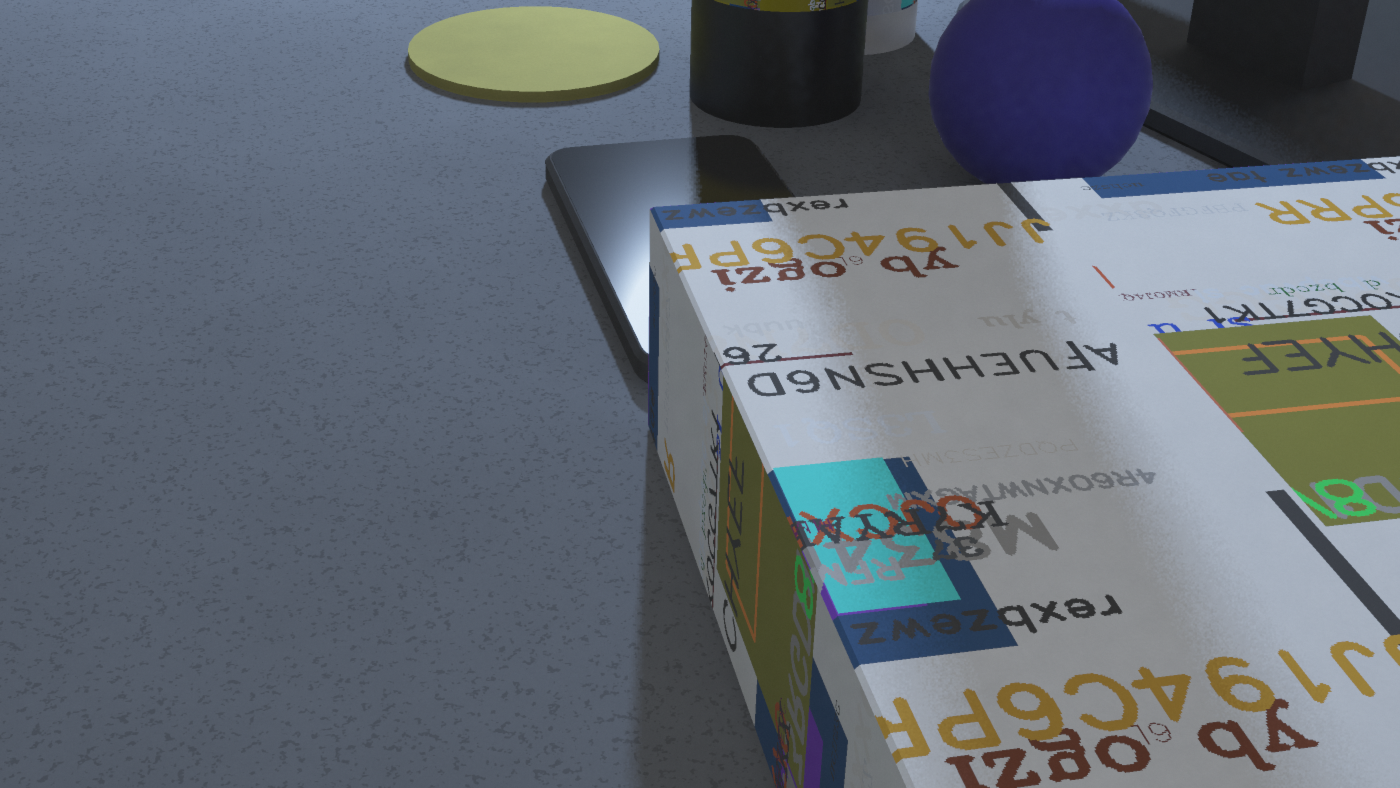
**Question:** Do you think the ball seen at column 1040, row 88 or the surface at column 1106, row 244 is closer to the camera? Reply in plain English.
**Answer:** The surface at column 1106, row 244, I think.

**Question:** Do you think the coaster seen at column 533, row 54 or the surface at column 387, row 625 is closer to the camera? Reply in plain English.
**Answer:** The surface at column 387, row 625, I think.

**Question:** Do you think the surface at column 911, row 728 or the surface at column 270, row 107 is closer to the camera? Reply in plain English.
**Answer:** The surface at column 911, row 728, I think.

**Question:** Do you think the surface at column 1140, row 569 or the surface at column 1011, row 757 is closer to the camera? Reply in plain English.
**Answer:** The surface at column 1011, row 757, I think.

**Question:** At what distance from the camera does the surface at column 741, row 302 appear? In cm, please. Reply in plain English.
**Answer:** About 35.0 centimetres from the camera.

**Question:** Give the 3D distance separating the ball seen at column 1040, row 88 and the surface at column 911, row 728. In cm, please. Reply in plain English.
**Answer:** About 29.6 centimetres apart.

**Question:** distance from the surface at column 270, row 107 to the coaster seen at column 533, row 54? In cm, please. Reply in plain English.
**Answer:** Just about 9.7 centimetres.

